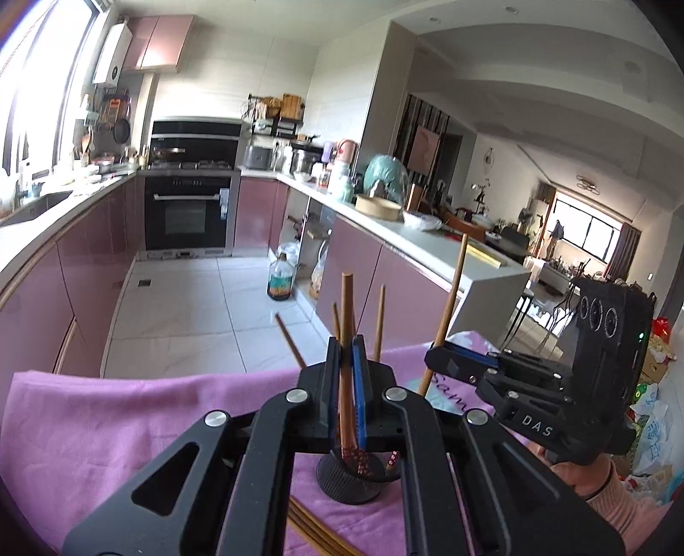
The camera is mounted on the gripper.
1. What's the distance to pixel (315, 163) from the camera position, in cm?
Somewhere near 187.1 centimeters.
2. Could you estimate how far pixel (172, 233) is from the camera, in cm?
About 183.9 centimeters.
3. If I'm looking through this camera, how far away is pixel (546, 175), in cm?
It's about 438.5 centimeters away.
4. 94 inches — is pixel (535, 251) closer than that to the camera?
no
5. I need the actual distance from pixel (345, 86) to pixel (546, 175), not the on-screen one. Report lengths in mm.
It's about 5459 millimeters.
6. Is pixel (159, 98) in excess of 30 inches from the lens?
yes
